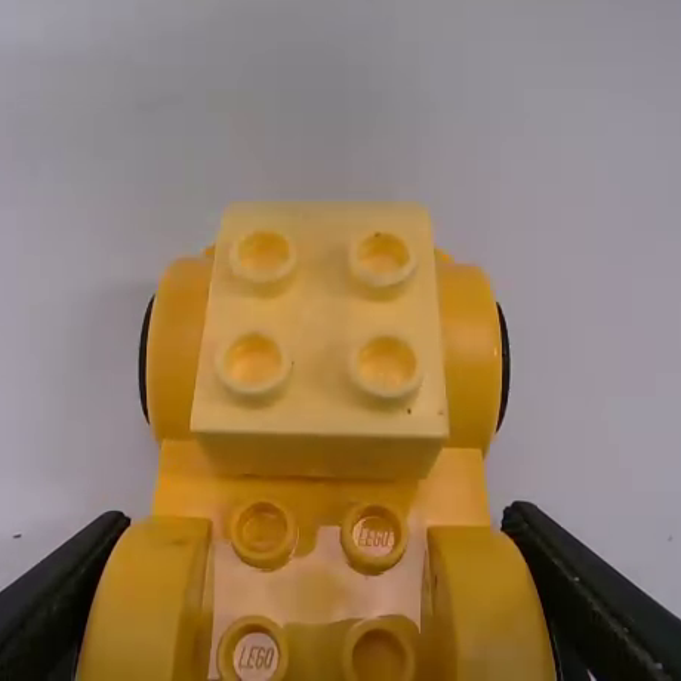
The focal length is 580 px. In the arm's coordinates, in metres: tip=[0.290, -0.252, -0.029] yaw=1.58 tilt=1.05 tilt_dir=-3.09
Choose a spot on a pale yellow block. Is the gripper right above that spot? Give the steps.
Pale yellow block: pixel (316, 310)
Going straight down, the gripper lands at: (316, 541)
Error right in the image ≈ 0.003 m
Error up in the image ≈ 0.023 m
Image right, in the arm's axes = (cos(yaw), sin(yaw)) = (cos(1.58), sin(1.58)) = (-0.009, 1.000)
Image up, in the arm's axes = (-sin(yaw), cos(yaw)) = (-1.000, -0.009)
Move = error right × image right + error up × image up = 0.003 × (-0.009, 1.000) + 0.023 × (-1.000, -0.009) = (-0.023, 0.003) m
Goal = tip + move = (0.290, -0.252) + (-0.023, 0.003) = (0.267, -0.249) m
Length of the move = √((-0.023)² + 0.003²) = 0.023 m
Lined up (within 0.02 m)? 0.023 ≥ 0.02, so no
